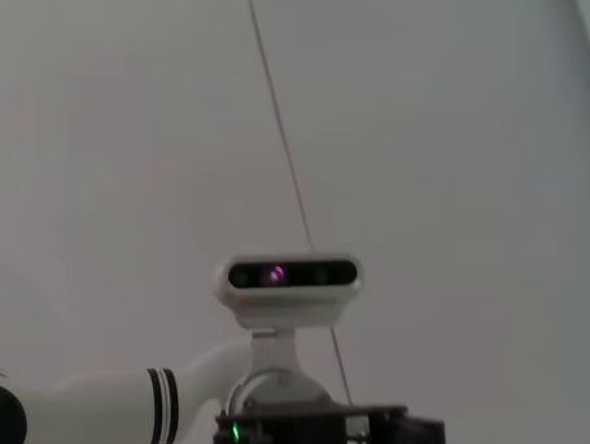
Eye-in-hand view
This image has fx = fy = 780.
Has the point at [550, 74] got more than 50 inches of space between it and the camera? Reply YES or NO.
NO
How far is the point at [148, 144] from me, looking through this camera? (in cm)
From the viewpoint of this photo, the point at [148, 144] is 93.3 centimetres away.
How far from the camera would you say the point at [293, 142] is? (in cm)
The estimated depth of the point at [293, 142] from the camera is 94.9 centimetres.
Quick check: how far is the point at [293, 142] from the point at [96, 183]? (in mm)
The estimated distance from the point at [96, 183] to the point at [293, 142] is 240 millimetres.
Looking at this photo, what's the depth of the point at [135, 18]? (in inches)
From the viewpoint of this photo, the point at [135, 18] is 37.7 inches away.
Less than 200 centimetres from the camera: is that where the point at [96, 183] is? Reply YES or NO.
YES
